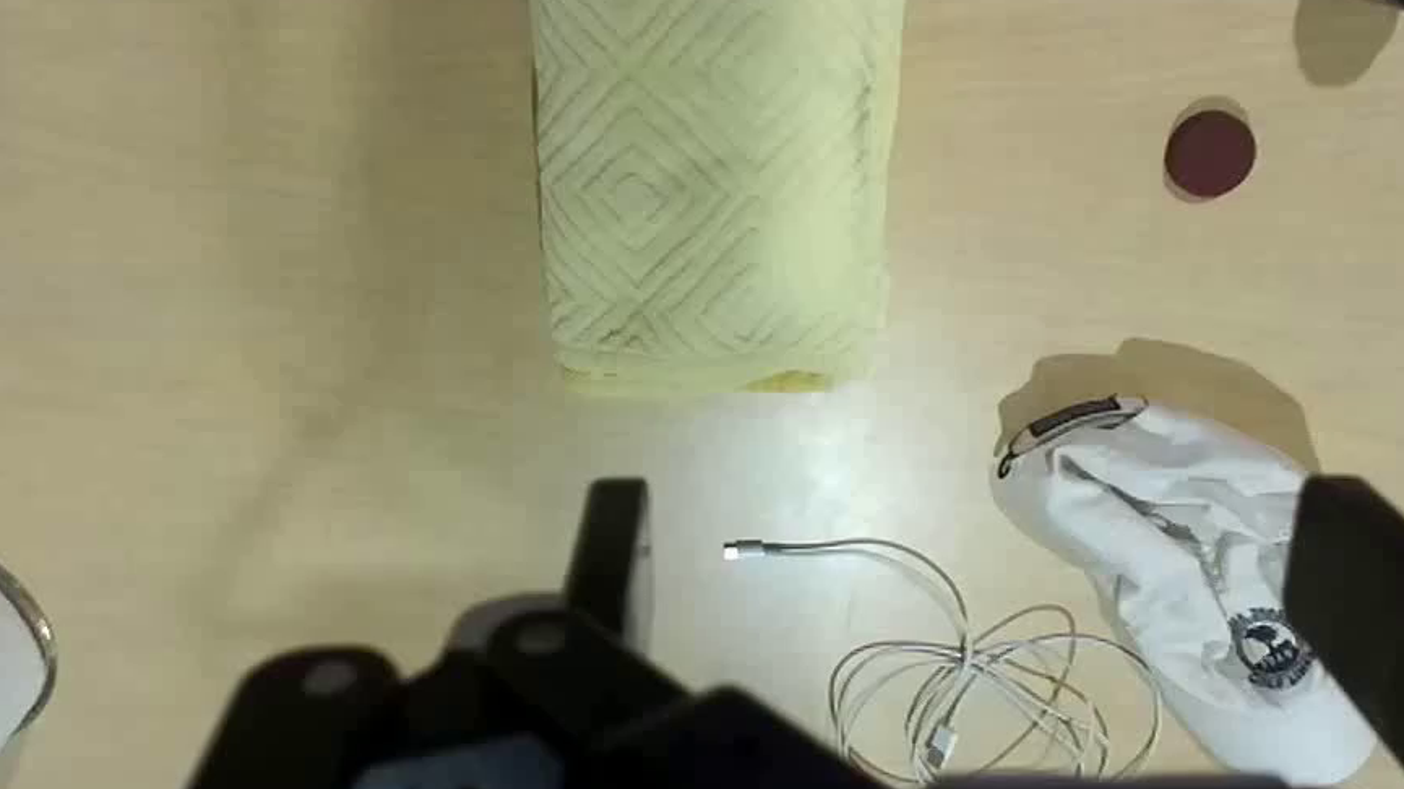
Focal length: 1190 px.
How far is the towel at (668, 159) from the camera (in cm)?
54.7
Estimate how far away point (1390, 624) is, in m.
0.137
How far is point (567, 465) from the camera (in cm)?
63.4
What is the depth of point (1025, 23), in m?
0.542
